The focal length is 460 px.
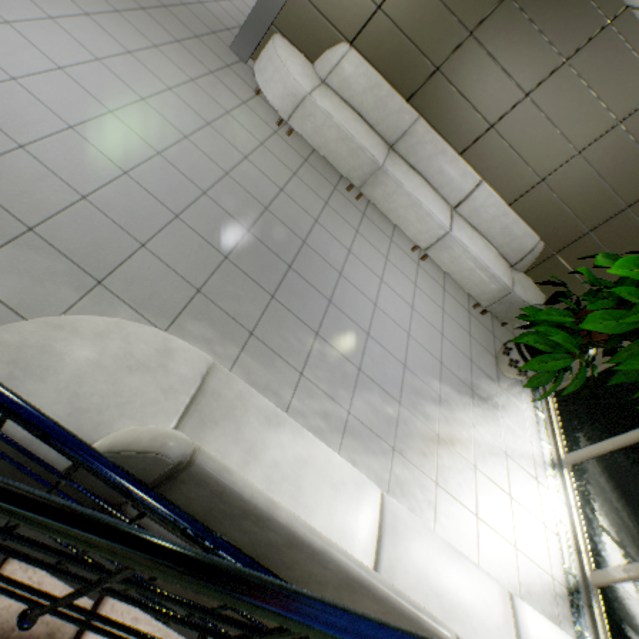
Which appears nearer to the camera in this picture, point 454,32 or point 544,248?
point 454,32

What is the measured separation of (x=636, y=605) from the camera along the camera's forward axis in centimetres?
431

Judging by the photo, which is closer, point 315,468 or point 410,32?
point 315,468

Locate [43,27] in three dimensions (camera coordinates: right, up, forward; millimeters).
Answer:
(-2361, 2496, 3663)

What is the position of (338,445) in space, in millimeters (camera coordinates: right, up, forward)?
(132, -913, 3403)

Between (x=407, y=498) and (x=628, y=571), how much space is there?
2530 millimetres

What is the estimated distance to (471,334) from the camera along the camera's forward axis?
6.01 metres

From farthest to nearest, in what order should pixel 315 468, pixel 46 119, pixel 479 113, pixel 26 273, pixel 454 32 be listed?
1. pixel 479 113
2. pixel 454 32
3. pixel 46 119
4. pixel 26 273
5. pixel 315 468

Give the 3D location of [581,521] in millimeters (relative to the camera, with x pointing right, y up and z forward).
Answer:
(2787, -2143, 5153)

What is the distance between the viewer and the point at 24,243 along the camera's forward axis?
101 inches

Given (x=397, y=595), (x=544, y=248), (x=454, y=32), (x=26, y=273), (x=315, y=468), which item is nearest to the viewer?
(x=397, y=595)

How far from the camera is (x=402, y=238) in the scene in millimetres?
6247

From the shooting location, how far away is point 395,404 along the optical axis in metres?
4.13

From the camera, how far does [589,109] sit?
17.9ft

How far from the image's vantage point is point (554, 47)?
5176 mm

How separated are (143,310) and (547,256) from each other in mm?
5857

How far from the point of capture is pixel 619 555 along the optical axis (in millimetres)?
4674

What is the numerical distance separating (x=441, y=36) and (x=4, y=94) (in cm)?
468

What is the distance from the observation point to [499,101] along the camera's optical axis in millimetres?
5622

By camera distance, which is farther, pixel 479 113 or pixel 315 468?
pixel 479 113

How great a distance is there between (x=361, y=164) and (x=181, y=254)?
308cm

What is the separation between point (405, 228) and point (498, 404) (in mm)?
2421

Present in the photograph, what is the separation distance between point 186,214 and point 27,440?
2430 millimetres
